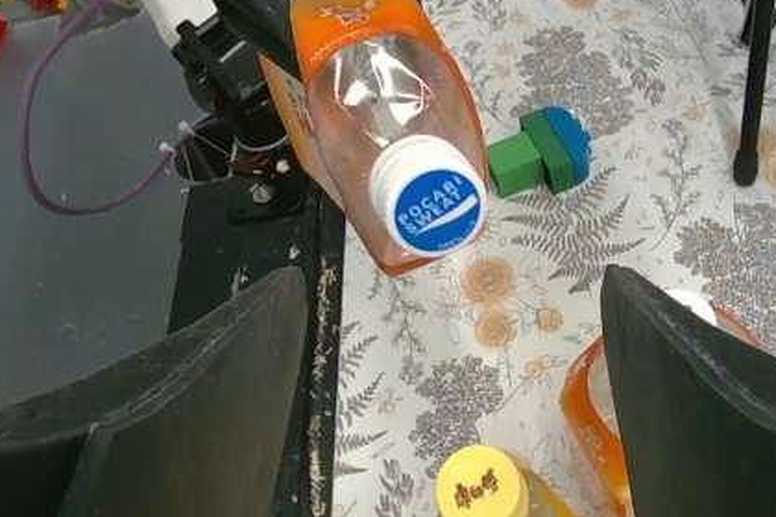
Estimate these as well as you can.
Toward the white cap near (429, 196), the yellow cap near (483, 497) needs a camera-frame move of 0.6 inches left, 3.9 inches up and 1.6 inches back.
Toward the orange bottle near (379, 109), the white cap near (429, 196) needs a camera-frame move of 0.6 inches left, 1.0 inches up and 1.1 inches forward.
